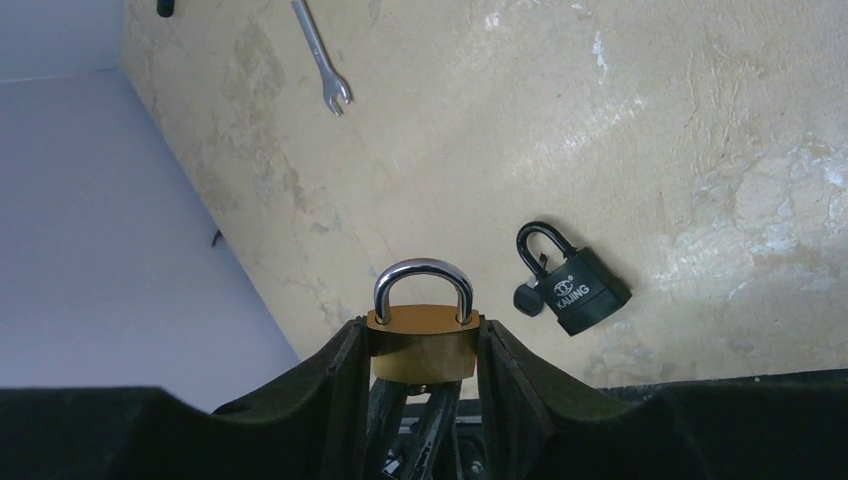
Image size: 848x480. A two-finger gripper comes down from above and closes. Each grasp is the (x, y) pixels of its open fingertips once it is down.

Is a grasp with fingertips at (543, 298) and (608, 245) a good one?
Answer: Yes

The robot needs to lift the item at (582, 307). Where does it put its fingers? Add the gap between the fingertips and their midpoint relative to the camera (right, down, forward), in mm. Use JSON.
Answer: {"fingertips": [[522, 266], [638, 278]], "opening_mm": 90, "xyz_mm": [109, 20, 327]}

